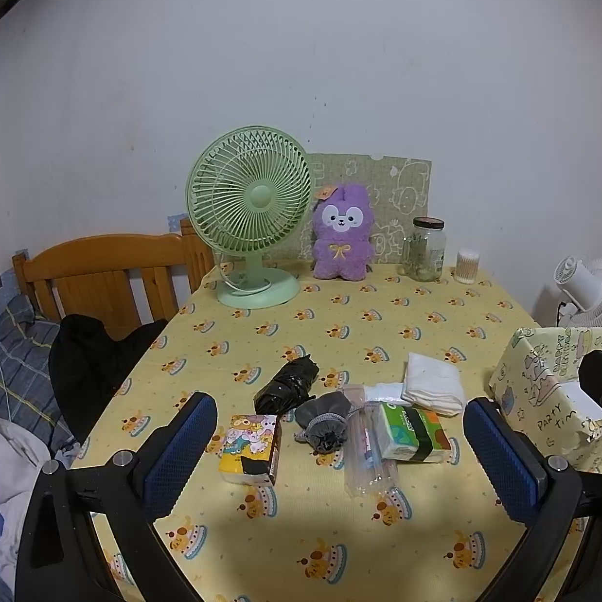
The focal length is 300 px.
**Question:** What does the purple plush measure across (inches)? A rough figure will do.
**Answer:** 5 in

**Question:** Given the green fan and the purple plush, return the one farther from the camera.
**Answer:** the purple plush

